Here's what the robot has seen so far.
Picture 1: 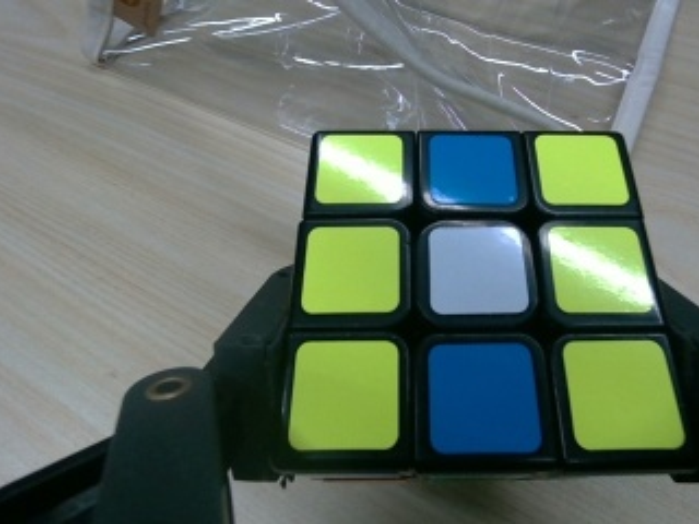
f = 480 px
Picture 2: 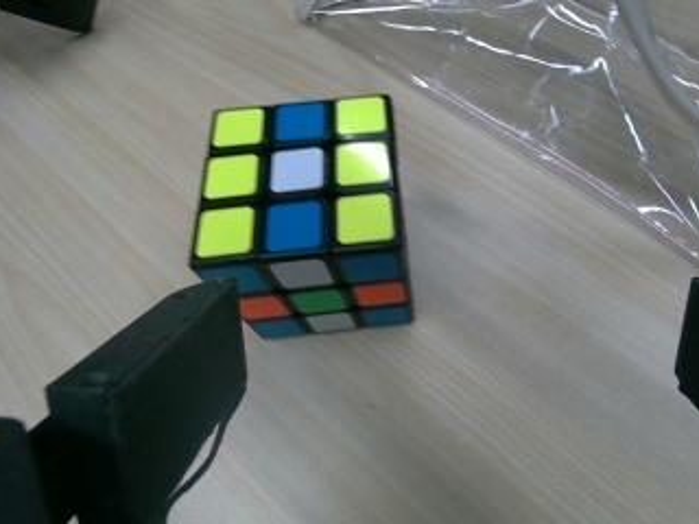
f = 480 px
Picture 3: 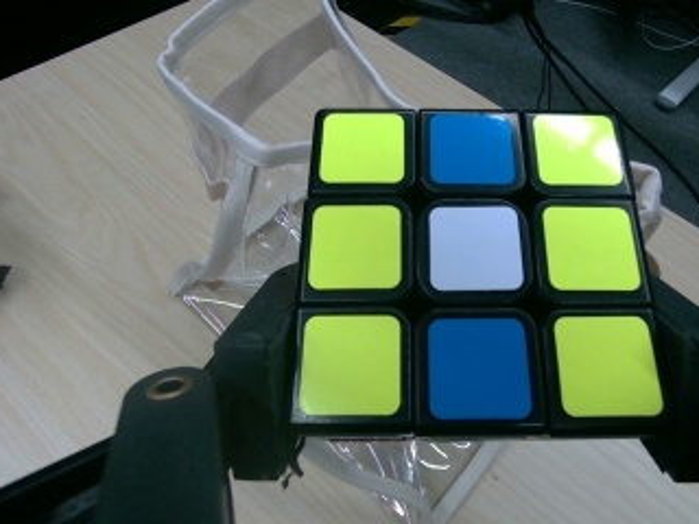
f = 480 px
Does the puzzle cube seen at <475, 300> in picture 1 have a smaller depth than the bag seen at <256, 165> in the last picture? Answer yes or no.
Yes.
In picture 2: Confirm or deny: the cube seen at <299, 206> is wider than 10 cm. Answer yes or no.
No.
